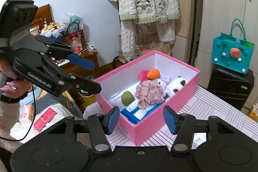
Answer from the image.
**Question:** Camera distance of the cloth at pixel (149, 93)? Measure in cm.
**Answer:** Close to 39.2 centimetres.

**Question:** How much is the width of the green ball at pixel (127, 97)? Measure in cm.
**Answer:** Around 4.3 centimetres across.

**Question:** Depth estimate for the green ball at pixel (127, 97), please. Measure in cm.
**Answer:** The camera is 43.3 centimetres from the green ball at pixel (127, 97).

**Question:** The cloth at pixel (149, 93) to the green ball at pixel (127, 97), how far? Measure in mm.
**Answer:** ~83 millimetres

